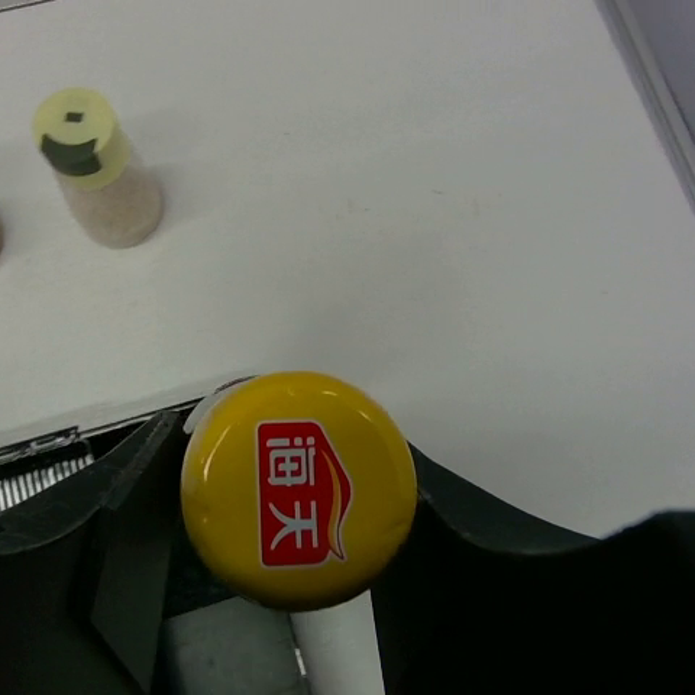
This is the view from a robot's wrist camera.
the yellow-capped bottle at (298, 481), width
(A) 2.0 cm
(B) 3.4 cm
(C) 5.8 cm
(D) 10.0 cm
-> B
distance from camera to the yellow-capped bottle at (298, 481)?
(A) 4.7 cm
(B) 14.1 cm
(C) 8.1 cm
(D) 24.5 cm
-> C
